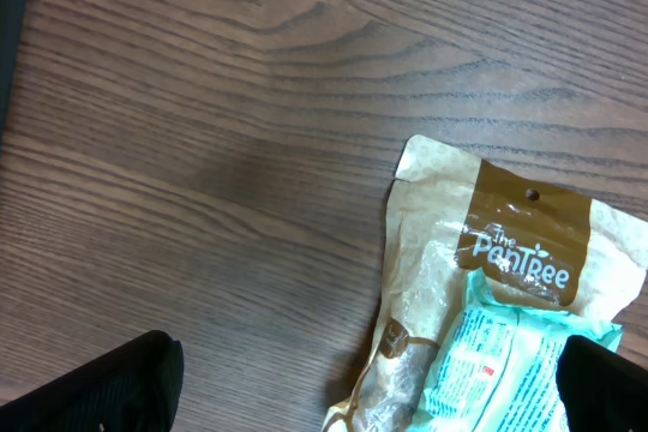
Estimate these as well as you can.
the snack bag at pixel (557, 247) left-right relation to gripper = Right.
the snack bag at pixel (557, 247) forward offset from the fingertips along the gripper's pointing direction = 11.1 cm.
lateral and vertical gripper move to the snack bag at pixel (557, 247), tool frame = 10.6 cm right; 3.5 cm down.
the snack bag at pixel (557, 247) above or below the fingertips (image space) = Above.
